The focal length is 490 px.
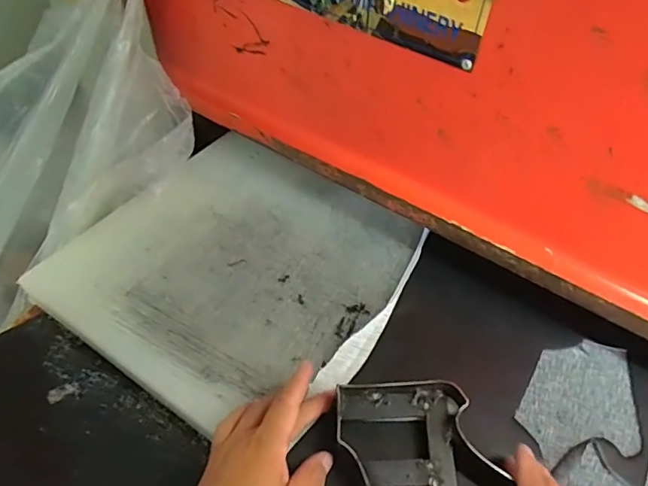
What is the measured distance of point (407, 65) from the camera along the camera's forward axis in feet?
1.36

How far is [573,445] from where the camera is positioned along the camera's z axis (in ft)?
1.32

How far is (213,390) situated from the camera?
426mm

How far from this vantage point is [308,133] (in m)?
0.53

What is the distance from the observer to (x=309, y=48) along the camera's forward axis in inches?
18.69

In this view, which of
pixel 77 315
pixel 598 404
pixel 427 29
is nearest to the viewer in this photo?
pixel 427 29

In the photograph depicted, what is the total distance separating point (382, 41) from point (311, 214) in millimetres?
211

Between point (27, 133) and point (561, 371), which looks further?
point (27, 133)

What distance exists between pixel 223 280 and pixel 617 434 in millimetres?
385

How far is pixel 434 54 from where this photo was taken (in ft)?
1.29

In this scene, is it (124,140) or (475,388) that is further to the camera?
(124,140)

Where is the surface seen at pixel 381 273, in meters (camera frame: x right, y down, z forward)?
(0.060, 0.032, 0.509)

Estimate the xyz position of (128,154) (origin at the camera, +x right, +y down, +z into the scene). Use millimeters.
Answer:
(-211, -96, 552)

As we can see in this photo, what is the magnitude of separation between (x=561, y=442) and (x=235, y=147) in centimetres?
47.4

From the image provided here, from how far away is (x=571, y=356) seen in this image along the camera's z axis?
456mm

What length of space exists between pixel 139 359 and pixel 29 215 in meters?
0.25

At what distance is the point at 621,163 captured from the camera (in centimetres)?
36.0

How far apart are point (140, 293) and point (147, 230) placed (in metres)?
0.08

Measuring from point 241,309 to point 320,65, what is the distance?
0.25 meters

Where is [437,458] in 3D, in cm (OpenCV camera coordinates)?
(8.9, 16.8, 37.8)

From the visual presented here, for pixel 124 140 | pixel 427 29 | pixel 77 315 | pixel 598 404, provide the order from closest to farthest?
pixel 427 29 < pixel 598 404 < pixel 77 315 < pixel 124 140

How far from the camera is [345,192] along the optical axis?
576mm

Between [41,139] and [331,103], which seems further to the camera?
[41,139]
